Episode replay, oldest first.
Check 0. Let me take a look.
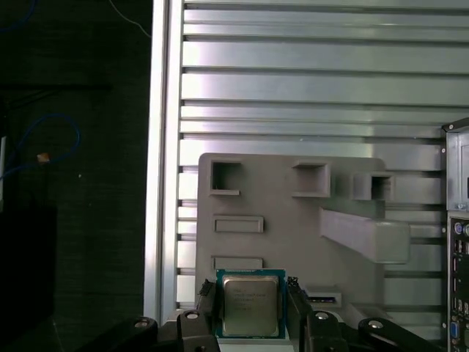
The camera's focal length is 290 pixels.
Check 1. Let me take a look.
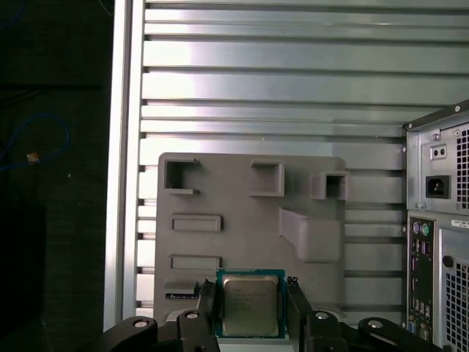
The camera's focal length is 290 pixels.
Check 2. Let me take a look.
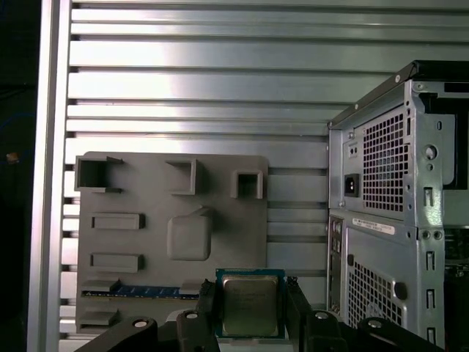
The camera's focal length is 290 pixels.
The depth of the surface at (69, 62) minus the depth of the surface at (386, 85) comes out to 14.2 centimetres.
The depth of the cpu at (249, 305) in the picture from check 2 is 15.1 centimetres.
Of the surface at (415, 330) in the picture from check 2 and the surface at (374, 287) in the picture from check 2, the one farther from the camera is the surface at (374, 287) in the picture from check 2.
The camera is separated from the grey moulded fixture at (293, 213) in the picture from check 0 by 33.5 centimetres.
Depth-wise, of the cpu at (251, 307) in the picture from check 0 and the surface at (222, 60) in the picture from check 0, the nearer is the cpu at (251, 307) in the picture from check 0.
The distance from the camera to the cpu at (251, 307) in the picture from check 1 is 15.0 centimetres.
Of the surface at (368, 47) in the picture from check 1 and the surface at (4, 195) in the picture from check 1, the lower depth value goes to the surface at (368, 47) in the picture from check 1.
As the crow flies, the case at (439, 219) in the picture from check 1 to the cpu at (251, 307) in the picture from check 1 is 23.1 centimetres.
